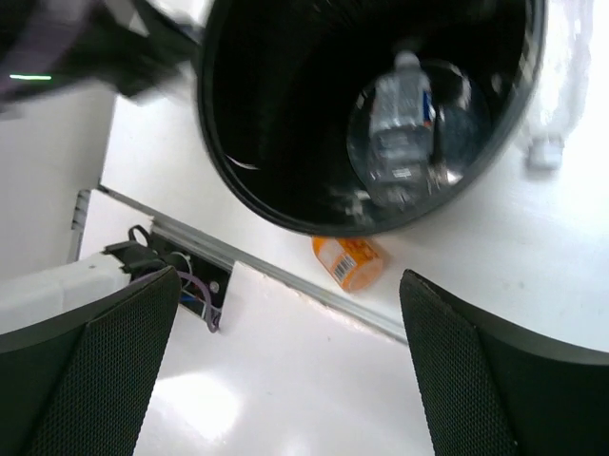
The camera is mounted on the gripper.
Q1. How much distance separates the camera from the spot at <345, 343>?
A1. 20.9 inches

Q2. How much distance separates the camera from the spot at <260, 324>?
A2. 23.5 inches

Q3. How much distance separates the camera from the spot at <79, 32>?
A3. 13.0 inches

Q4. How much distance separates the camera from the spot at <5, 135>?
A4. 25.2 inches

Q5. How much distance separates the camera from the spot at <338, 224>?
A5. 9.9 inches

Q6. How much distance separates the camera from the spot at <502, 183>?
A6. 17.0 inches

